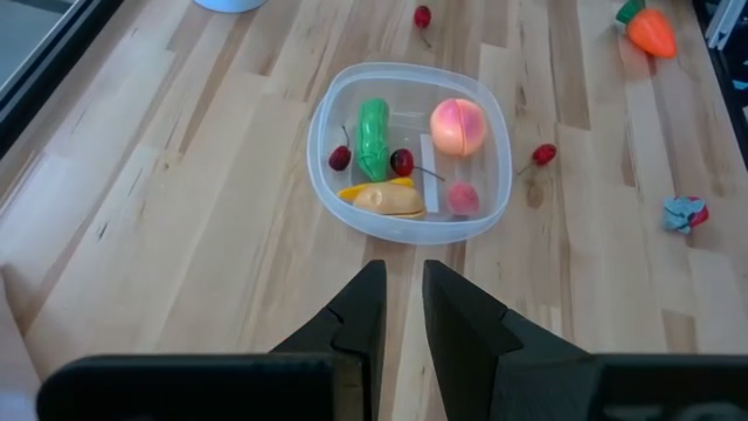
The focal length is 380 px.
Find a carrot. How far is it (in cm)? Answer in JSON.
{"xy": [645, 21], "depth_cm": 47.9}
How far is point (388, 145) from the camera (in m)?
0.342
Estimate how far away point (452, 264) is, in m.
0.325
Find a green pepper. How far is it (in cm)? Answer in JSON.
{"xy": [372, 151], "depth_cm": 32.8}
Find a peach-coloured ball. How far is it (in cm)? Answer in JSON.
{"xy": [458, 116], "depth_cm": 33.8}
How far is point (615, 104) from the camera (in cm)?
44.1
